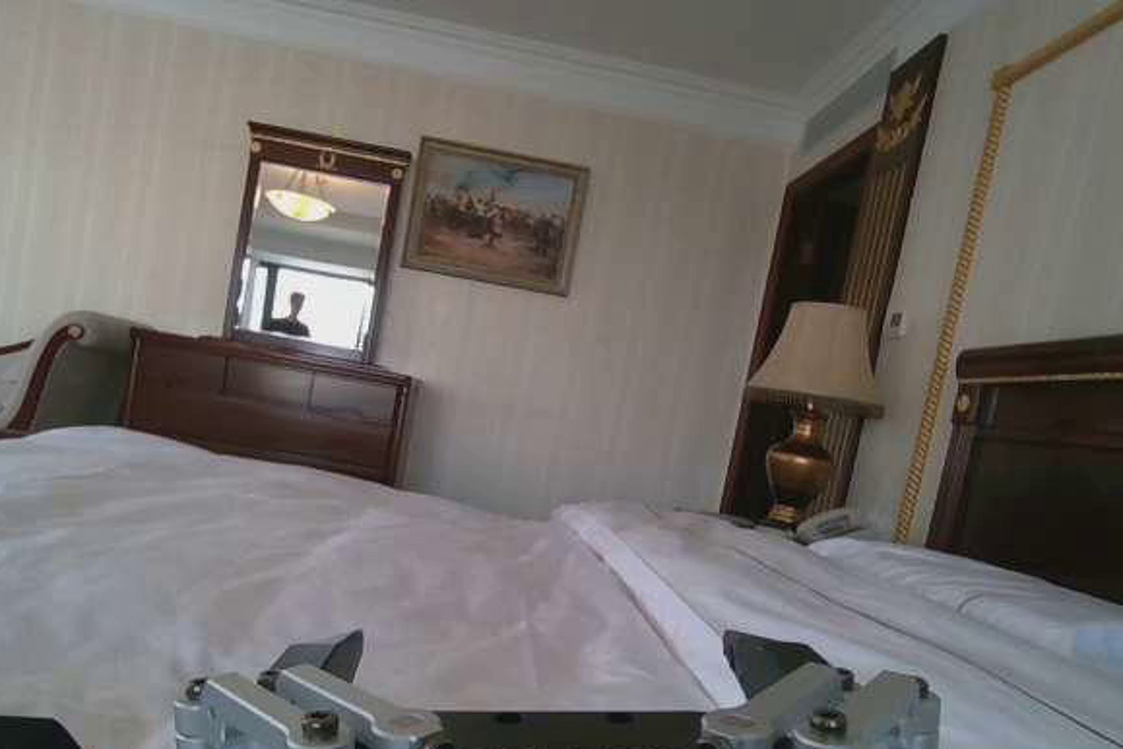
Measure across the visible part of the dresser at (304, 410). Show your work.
Actual span ≈ 114.4 cm
Endpoints: (130, 377), (404, 429)
Span in pixels = √((404 - 130)² + (429 - 377)²) = 279 px
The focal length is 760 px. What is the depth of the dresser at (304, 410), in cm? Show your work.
Distance from the camera = focal length · actual span / span in pixels = 760 · 114.4 / 279 = 311.6 cm
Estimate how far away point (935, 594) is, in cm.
133.0
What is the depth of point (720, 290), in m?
3.65
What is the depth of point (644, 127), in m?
3.57
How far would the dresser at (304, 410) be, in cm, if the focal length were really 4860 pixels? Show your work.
Distance from the camera = focal length · actual span / span in pixels = 4860 · 114.4 / 279 = 1992.8 cm
